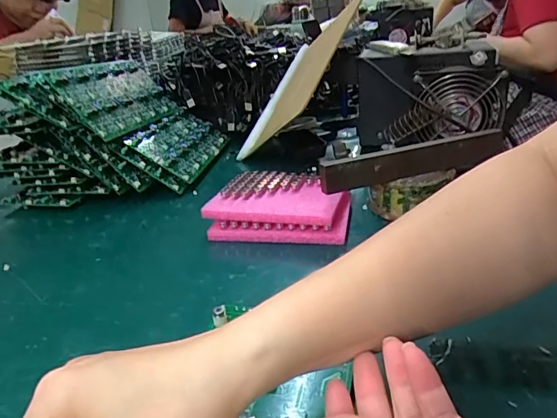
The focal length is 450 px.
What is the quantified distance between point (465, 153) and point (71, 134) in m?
0.460

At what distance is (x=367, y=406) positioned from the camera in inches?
8.88

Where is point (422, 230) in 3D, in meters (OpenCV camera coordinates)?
(0.080, 0.012, 0.249)

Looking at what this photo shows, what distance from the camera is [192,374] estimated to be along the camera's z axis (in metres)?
0.189

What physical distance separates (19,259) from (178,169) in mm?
223

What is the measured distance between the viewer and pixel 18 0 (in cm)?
114.0

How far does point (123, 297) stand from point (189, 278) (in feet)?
0.194

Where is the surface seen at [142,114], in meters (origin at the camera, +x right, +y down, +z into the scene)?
(-0.192, -0.133, 0.632)

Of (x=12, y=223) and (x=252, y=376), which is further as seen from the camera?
(x=12, y=223)

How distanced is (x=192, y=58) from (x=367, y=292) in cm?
64.8

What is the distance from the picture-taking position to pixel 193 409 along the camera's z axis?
0.184 meters

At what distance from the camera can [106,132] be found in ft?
1.808

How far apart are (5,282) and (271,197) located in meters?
0.274

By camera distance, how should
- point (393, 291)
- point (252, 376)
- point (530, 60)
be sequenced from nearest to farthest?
point (252, 376) → point (393, 291) → point (530, 60)

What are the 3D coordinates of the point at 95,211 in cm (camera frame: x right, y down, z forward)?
(-23.8, 0.3, 58.5)

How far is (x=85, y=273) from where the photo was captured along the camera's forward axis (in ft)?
1.414

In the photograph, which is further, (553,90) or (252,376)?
(553,90)

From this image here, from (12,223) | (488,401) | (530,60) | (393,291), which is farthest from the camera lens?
(530,60)

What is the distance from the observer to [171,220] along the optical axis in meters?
0.571

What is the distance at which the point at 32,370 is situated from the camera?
314mm

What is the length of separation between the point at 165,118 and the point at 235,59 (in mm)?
159

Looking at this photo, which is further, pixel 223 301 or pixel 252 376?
pixel 223 301

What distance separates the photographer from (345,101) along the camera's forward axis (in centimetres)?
74.5
